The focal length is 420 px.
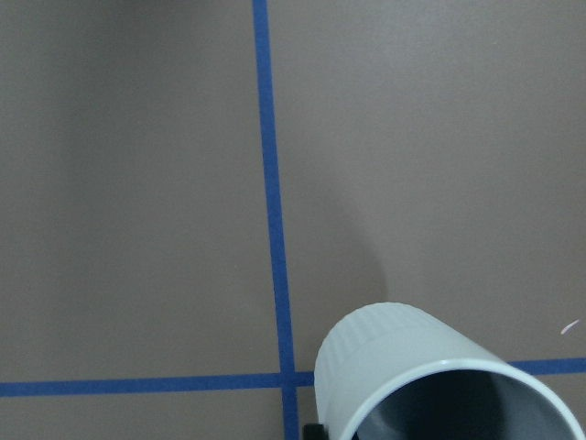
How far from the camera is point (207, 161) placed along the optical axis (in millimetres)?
290

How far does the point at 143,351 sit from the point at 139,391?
28 millimetres

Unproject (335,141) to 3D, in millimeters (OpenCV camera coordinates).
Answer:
(28, -52, 287)

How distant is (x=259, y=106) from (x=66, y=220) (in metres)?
0.155

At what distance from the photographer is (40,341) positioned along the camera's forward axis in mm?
294

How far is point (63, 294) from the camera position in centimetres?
29.3

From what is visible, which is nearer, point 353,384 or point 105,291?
point 353,384

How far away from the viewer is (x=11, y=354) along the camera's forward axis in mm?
294

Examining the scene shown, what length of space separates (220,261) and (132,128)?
0.110m

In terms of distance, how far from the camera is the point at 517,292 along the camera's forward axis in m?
0.282

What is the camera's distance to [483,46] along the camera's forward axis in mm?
284

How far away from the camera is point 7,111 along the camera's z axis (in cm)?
29.5

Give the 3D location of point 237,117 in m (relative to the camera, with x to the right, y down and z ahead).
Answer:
(-0.039, -0.069, 0.290)

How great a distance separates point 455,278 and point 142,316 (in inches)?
8.44

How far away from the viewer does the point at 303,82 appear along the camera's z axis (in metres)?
0.288

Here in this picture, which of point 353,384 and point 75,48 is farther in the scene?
point 75,48

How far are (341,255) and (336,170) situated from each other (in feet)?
0.190

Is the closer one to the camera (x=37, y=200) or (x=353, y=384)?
(x=353, y=384)

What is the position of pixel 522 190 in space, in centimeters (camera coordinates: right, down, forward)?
(15.2, -1.9, 28.2)

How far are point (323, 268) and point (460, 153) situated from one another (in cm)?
12.0

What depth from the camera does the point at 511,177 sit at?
28.3 cm
